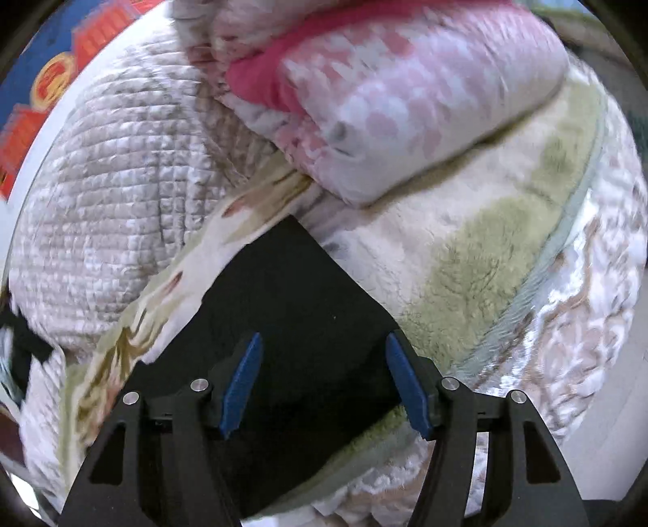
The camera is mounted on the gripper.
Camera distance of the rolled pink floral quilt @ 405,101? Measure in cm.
11.9 centimetres
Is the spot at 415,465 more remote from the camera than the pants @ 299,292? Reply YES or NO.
NO
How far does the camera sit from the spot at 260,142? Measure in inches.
17.6 inches
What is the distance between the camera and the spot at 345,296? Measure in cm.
14.4 centimetres
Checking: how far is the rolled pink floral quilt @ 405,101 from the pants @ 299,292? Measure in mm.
138 millimetres
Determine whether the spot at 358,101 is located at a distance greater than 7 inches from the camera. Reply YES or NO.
NO
